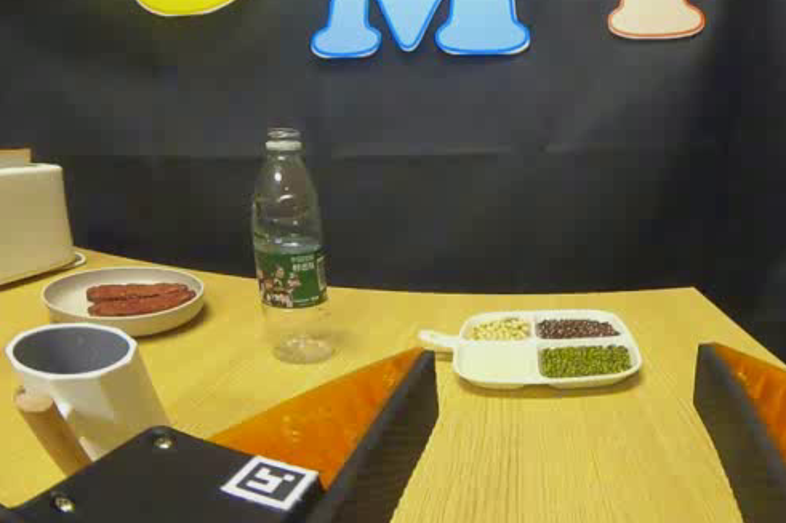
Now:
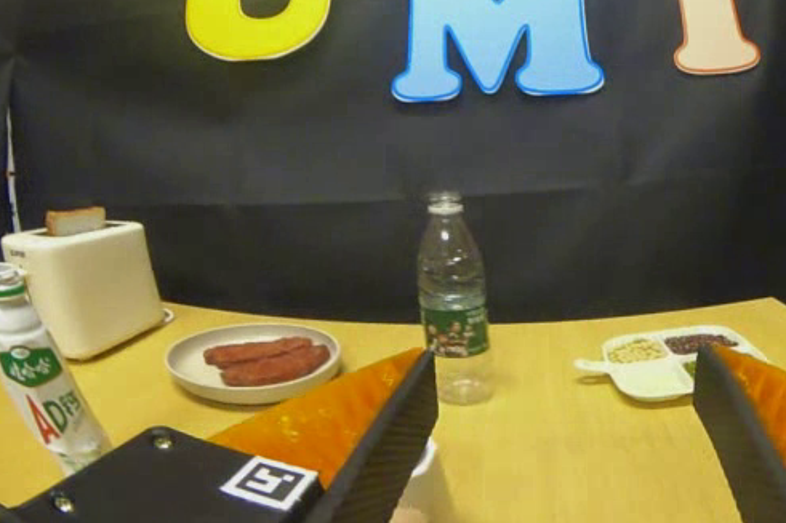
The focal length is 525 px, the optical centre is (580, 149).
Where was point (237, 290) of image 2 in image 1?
[152, 240]
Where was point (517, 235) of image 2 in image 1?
[422, 199]
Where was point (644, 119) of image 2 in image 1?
[571, 83]
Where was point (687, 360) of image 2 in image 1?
[539, 341]
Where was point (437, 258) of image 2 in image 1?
[267, 196]
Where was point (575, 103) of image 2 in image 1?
[498, 64]
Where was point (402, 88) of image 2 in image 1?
[321, 44]
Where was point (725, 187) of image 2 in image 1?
[659, 163]
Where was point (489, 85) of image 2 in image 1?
[407, 42]
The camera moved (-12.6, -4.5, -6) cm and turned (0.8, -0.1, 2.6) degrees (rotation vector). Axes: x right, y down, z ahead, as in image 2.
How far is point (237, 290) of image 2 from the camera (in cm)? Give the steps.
Match in image 1: (152, 240)
Lens distortion: too large to triangulate
Depth by eye ~ 70.8 cm
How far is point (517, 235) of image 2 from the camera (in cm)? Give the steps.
Match in image 1: (422, 199)
Lens distortion: too large to triangulate
Depth by eye ~ 82.1 cm
